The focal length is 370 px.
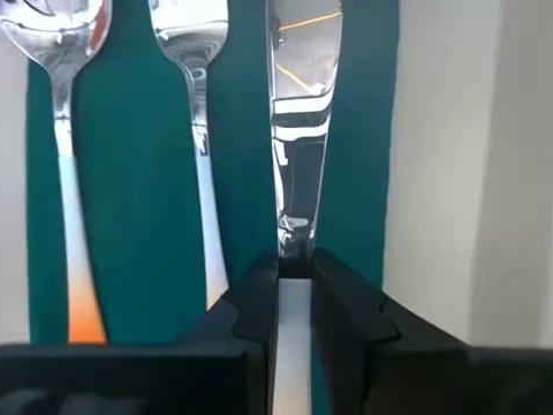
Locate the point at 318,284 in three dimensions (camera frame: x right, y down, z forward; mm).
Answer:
(10, 18, 91)

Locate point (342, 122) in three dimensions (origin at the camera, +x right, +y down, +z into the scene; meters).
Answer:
(0.020, -0.026, 0.115)

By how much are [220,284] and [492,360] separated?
0.092 metres

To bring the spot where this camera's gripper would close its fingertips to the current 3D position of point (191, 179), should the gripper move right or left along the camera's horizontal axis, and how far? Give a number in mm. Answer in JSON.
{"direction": "left", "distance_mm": 32}

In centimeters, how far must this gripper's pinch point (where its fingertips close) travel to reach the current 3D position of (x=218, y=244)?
2.7

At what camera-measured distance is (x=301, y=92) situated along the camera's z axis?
105 millimetres

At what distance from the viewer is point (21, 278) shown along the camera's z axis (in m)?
0.134

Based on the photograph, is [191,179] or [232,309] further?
[191,179]

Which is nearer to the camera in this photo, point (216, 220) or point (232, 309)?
point (232, 309)

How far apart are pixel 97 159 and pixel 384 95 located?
0.094 metres

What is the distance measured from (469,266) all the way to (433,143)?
0.141 feet

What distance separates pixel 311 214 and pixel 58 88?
8.9cm

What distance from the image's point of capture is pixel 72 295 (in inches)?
4.72

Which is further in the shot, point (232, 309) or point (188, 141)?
point (188, 141)

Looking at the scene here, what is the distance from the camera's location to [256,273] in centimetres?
8.6

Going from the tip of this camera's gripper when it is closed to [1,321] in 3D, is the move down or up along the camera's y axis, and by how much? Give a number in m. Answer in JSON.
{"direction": "down", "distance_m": 0.024}

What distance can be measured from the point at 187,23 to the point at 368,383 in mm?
108

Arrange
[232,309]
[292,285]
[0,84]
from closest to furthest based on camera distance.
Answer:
[232,309] → [292,285] → [0,84]

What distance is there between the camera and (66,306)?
4.77 inches

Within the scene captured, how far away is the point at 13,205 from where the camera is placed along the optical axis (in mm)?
132

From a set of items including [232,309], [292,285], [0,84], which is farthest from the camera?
[0,84]

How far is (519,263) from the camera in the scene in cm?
12.8

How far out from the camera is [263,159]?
0.385ft

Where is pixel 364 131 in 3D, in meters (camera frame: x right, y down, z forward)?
(0.027, -0.023, 0.117)

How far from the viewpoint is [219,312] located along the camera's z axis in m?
0.068

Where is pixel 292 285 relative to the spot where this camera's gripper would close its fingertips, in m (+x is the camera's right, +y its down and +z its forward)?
(-0.001, 0.003, -0.005)

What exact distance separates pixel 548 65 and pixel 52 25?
15.7cm
